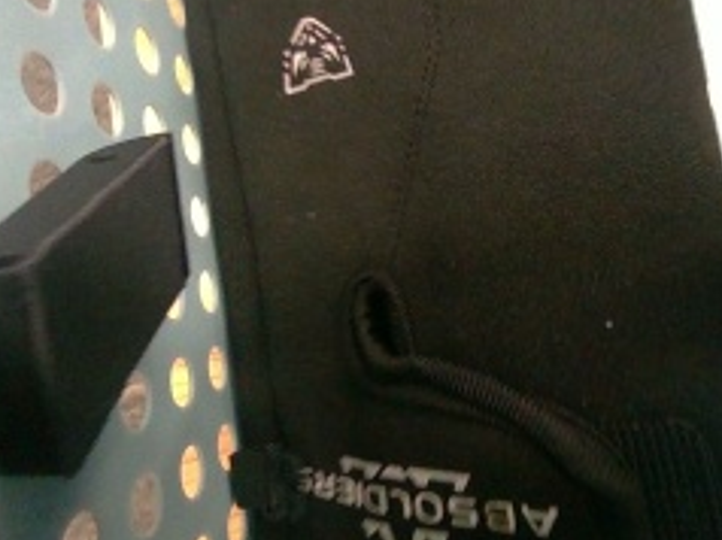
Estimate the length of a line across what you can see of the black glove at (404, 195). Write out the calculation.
True span: about 9.7 cm
Edge pixels: (213, 213), (720, 166)
Span in pixels = sqrt((720 - 213)^2 + (213 - 166)^2) = 509 px
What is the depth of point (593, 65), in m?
0.115
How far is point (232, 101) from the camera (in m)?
0.143
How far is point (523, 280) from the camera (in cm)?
11.3
